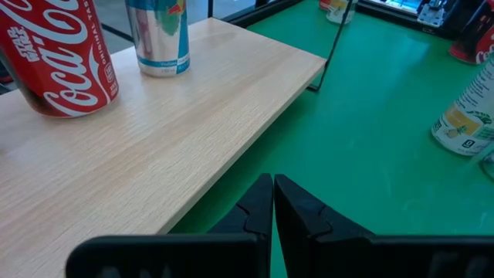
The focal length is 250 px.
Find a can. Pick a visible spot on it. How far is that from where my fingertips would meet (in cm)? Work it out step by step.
Where the fingertips would meet: at (272, 185), depth ≈ 11.0 cm
Can: at (157, 15), depth ≈ 21.4 cm
Ahead = object depth − fingertip depth = 21.4 − 11.0 = 10.4 cm
Right of the fingertips ≈ -9.0 cm
Down from the fingertips ≈ -12.8 cm
Total distance = √(ahead² + right² + down²) = √(10.4² + (-9.0)² + (-12.8)²) = 18.8 cm
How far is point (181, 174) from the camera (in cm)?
17.5
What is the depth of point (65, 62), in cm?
16.5
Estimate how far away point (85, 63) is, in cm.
17.4
